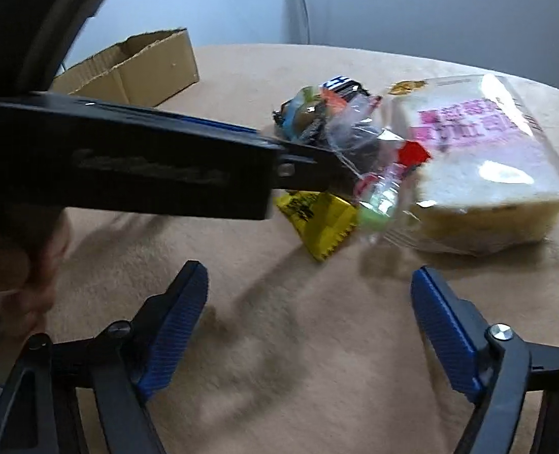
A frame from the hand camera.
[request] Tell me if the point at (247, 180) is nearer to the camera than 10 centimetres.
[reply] Yes.
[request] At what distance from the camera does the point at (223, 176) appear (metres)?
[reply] About 0.070 metres from the camera.
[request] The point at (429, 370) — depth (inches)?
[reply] It's about 3.8 inches away.
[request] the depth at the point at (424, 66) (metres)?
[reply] Maybe 0.265 metres.
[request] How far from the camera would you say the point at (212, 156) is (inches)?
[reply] About 2.6 inches.
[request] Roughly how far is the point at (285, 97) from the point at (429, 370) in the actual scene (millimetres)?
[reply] Just about 235 millimetres.
